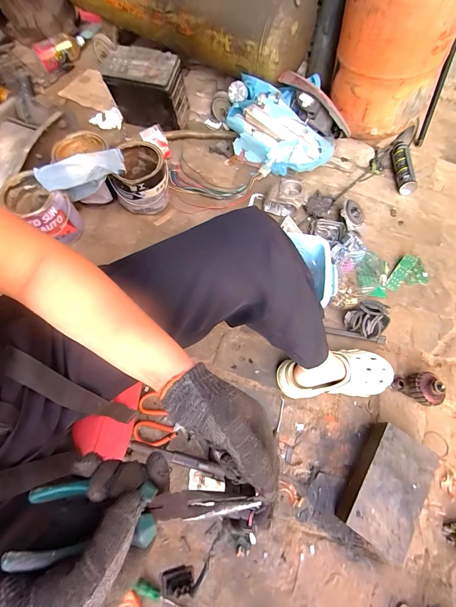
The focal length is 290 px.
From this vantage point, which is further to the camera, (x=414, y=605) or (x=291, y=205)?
(x=291, y=205)

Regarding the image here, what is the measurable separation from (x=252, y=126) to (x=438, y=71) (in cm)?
51.6

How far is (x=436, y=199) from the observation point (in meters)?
0.934

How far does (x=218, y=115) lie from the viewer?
1.171 metres

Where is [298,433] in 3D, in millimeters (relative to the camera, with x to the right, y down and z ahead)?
(165, 303, 683)

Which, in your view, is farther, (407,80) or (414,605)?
(407,80)

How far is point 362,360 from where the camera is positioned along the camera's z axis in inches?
27.06

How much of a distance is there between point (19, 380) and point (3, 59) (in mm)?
1682

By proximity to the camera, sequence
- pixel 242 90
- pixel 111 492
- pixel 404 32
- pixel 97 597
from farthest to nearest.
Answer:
pixel 242 90 > pixel 404 32 > pixel 111 492 > pixel 97 597

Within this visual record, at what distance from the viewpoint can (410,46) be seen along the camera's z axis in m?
0.733

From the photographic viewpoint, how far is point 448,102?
105.0 centimetres

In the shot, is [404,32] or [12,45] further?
[12,45]

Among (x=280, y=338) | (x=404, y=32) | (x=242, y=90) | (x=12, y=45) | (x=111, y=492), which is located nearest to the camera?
(x=111, y=492)

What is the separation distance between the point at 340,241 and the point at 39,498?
33.45 inches

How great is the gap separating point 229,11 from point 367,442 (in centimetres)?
128.1

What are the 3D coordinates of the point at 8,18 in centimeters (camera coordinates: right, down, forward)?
(-94.7, -123.1, 126.0)

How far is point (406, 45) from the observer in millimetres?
733

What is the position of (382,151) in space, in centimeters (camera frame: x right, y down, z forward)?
(53.9, -53.2, 102.2)

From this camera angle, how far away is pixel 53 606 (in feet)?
0.593

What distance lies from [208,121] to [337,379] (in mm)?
1086

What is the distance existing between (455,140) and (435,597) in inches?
49.85

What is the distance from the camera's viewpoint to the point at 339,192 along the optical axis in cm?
96.1

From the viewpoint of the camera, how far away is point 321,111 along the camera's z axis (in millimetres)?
913
